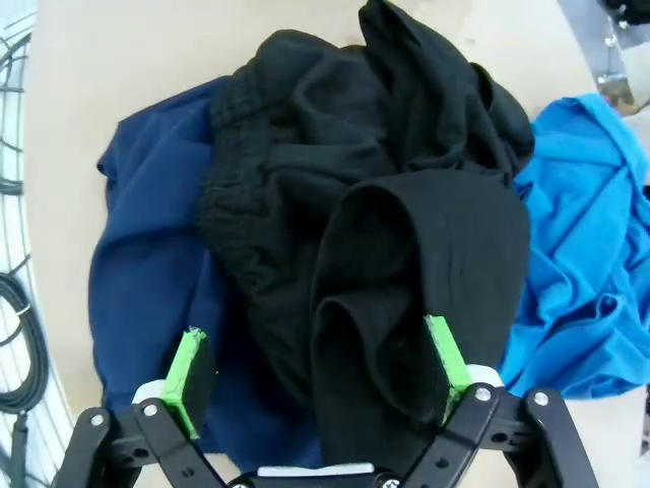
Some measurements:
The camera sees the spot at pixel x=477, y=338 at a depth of 137 mm.
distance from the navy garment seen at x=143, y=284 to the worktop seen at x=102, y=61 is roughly 201 mm
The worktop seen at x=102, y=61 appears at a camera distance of 232 mm.
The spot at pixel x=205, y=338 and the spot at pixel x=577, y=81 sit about 443 mm from each other.
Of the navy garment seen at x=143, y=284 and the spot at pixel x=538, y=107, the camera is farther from the spot at pixel x=538, y=107.
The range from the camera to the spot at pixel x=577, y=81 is 319 mm.
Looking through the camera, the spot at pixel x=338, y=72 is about 179 mm away.
